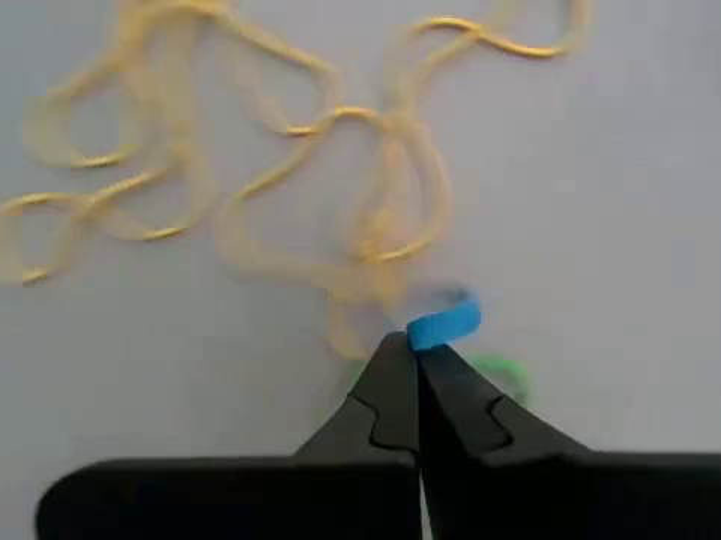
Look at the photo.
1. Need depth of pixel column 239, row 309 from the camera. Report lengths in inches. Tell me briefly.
From the viewpoint of this photo, pixel column 239, row 309 is 7.2 inches away.
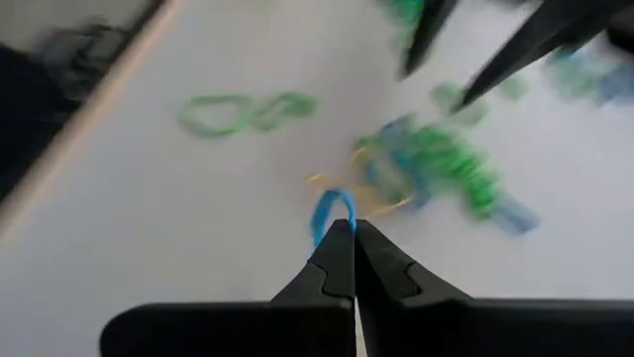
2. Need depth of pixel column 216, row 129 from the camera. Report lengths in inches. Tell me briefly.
From the viewpoint of this photo, pixel column 216, row 129 is 12.1 inches away.
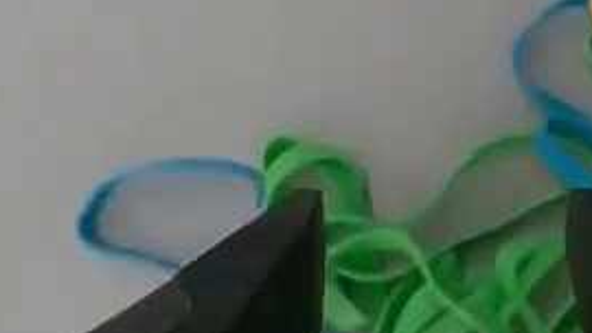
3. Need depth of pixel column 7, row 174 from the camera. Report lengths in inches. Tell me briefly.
From the viewpoint of this photo, pixel column 7, row 174 is 7.8 inches away.
